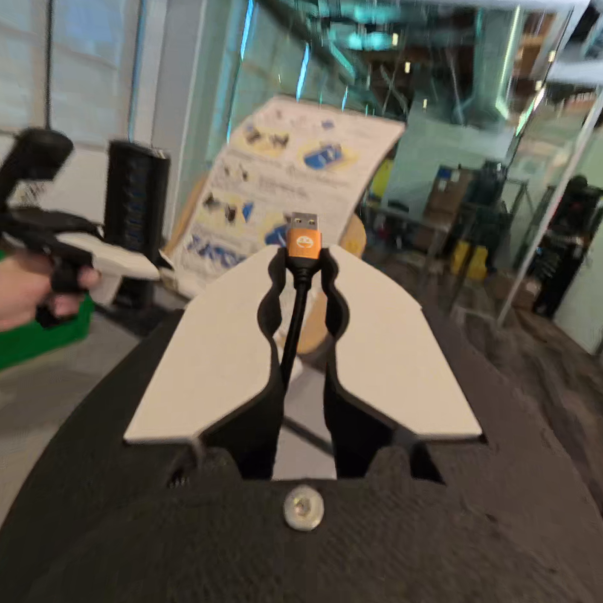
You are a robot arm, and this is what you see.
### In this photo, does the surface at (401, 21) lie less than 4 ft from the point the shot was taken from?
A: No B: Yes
A

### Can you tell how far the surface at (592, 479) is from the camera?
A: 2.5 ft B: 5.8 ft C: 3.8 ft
B

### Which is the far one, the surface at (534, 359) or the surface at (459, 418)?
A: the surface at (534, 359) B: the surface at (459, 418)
A

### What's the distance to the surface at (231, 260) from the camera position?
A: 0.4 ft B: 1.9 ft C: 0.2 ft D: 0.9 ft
B

